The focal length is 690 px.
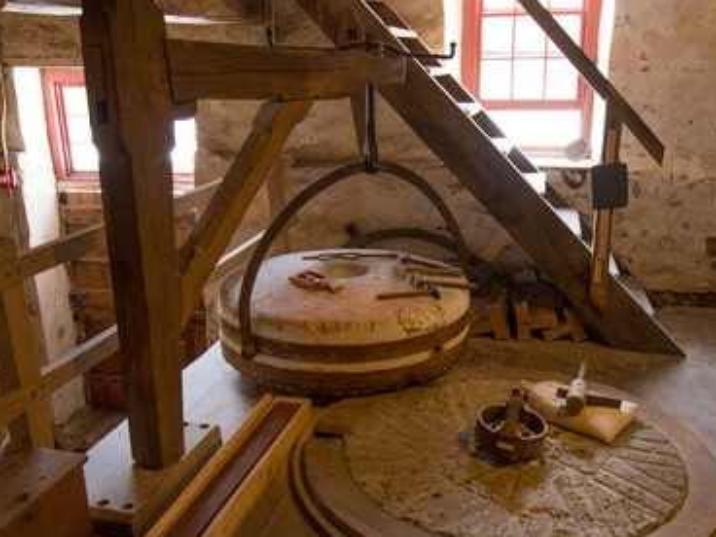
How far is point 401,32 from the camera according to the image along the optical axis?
507 centimetres

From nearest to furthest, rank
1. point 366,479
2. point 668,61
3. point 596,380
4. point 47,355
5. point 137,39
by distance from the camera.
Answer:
point 137,39
point 366,479
point 596,380
point 668,61
point 47,355

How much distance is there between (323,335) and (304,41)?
3.18 m

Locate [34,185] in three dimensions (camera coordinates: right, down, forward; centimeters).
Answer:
(-334, -84, 721)

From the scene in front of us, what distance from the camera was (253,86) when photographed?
9.17 ft

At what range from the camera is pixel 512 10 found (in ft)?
19.1

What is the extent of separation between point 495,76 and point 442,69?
939 millimetres

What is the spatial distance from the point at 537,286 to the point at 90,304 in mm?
5267

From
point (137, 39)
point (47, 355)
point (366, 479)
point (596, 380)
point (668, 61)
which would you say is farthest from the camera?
point (47, 355)

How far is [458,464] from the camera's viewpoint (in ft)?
10.1

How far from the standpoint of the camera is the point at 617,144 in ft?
13.5

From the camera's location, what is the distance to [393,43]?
451cm

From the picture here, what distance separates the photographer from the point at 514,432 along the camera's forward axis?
3005 mm

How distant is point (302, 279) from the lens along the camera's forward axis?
160 inches

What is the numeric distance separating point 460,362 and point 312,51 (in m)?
2.12

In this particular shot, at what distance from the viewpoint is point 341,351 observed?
3589mm

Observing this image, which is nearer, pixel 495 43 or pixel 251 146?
pixel 251 146

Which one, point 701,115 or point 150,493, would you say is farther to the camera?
point 701,115

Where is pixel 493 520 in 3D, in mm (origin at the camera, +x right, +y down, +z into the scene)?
(535, 1000, 2687)

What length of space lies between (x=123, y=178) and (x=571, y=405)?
89.7 inches

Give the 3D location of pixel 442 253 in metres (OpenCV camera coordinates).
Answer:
(0.71, -0.11, 5.80)

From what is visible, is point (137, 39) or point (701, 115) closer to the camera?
point (137, 39)

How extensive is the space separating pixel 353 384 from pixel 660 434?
1527 mm
